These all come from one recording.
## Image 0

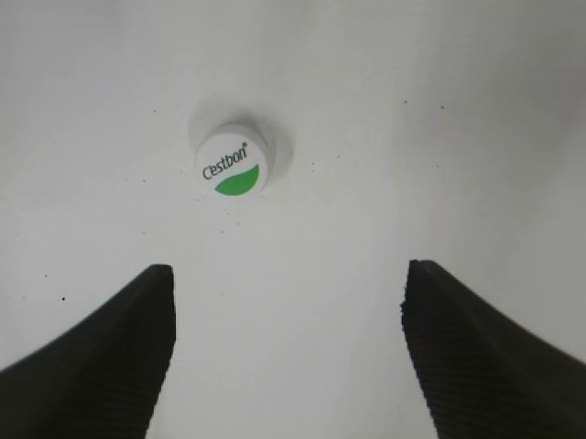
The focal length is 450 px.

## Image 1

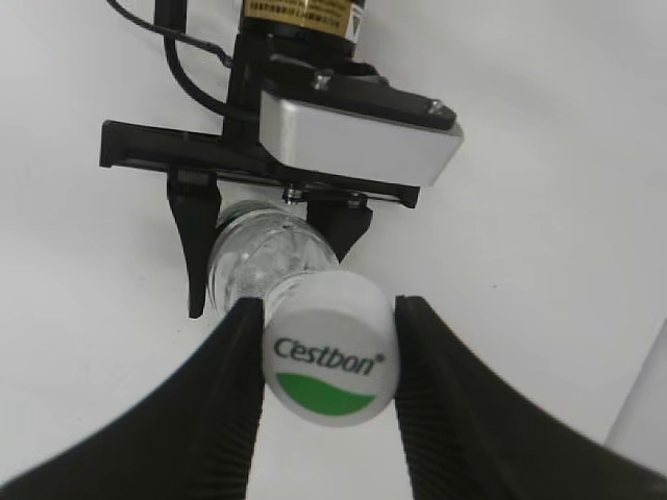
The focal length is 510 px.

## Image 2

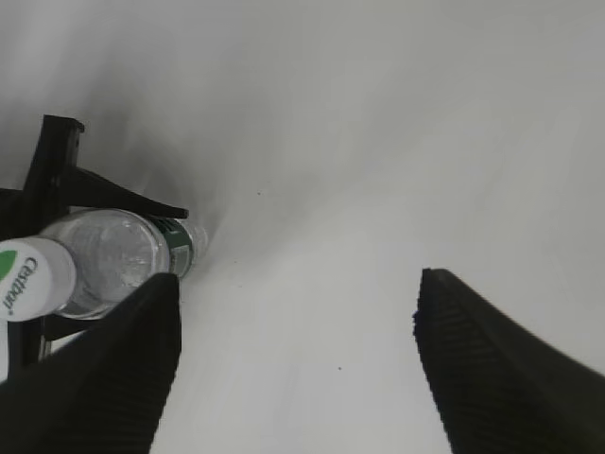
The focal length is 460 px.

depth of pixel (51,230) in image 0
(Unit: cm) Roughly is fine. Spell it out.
Twenty-one centimetres.
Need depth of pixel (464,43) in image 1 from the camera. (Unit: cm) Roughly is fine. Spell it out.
Thirty-five centimetres.
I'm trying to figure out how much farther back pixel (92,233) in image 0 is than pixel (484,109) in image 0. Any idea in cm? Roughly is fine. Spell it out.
Four centimetres.
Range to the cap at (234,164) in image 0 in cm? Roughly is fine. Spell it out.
Seventeen centimetres.
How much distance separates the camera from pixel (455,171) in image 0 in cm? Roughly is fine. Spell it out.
Eighteen centimetres.
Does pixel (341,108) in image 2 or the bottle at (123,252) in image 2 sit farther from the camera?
Pixel (341,108) in image 2.
